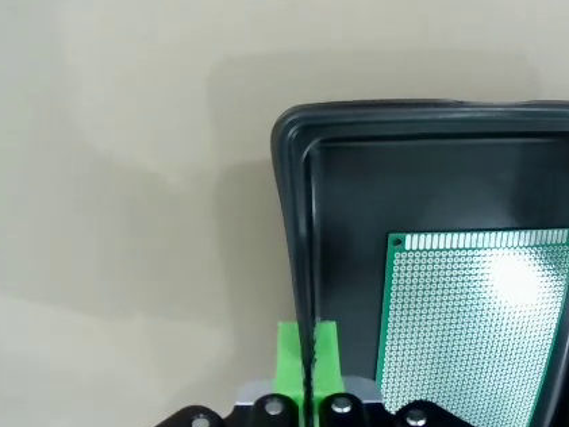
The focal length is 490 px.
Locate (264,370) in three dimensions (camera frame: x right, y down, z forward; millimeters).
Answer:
(-8, 59, 177)

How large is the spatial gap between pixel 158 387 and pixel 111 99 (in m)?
0.108

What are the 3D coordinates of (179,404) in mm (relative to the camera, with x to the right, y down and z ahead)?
(-42, 76, 180)

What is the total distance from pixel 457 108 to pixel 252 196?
7.1 centimetres

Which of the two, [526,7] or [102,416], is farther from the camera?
[102,416]

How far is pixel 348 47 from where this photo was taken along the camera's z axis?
14.6 cm

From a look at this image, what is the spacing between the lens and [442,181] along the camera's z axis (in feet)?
0.524

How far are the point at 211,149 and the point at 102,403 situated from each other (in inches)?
4.43

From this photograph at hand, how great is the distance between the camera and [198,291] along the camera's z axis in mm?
166

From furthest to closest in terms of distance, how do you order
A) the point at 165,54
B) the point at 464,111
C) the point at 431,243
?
the point at 431,243, the point at 165,54, the point at 464,111

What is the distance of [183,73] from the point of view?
0.474 ft

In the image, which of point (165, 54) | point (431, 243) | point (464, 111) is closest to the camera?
point (464, 111)

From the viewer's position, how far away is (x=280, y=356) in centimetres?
13.0

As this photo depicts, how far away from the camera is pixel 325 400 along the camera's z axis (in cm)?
11.0

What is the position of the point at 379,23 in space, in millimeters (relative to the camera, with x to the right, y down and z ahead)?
(30, -60, 144)

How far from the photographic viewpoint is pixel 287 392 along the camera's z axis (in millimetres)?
117

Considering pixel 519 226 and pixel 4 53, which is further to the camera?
pixel 519 226

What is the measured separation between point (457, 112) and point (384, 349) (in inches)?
3.86

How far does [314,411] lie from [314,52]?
105 millimetres

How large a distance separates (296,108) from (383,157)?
1.95 inches

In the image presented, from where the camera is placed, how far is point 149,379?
0.575 feet

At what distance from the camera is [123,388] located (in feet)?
0.577

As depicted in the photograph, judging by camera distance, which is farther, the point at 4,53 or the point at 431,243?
the point at 431,243
